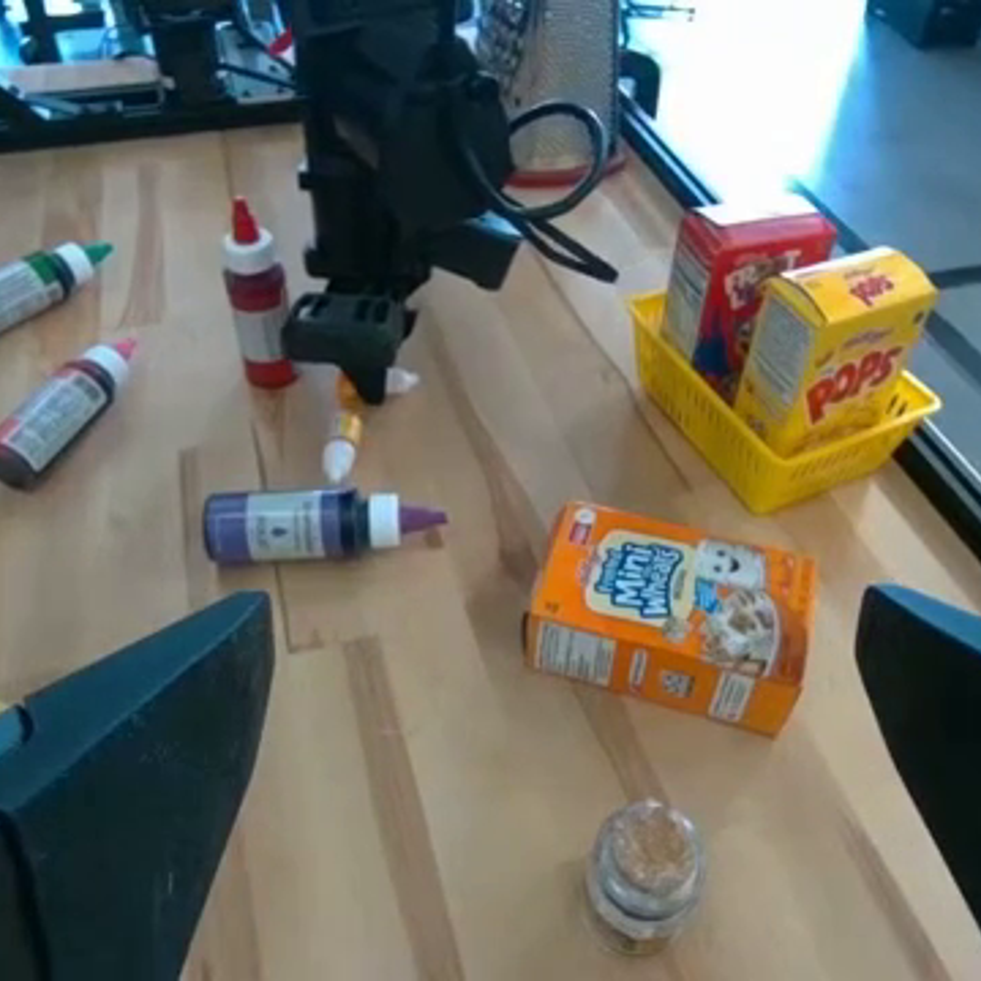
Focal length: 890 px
If you had to point to where the purple bottle @ column 271, row 527 is, would you point right or left of centre? -> left
Suppose the image is cut down the middle and the two halves trade places. Would the part of the yellow basket @ column 772, row 480 then sit in the left-hand half? -> yes
If the gripper moved sideways into the red-capped bottle @ column 252, row 262, which side of the gripper, left or right, would lead into the contact, as the camera sees it? -> left
